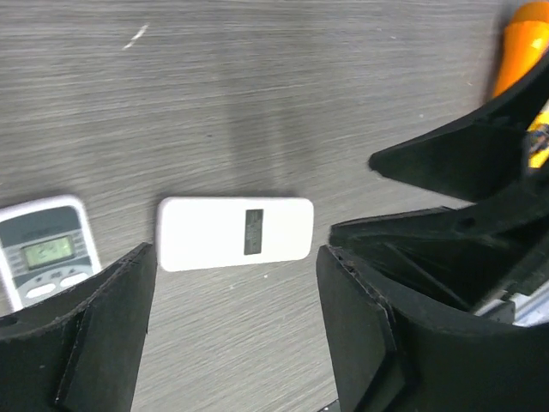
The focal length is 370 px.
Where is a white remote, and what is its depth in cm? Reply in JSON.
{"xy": [212, 232], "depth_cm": 27.8}
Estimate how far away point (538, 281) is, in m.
0.159
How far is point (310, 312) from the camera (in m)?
0.366
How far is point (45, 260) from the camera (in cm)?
22.4
